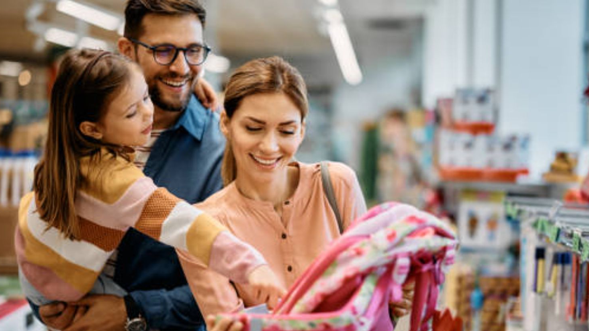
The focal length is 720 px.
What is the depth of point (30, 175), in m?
5.352
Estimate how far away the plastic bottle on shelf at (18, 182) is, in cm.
530.9
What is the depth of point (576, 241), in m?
1.952
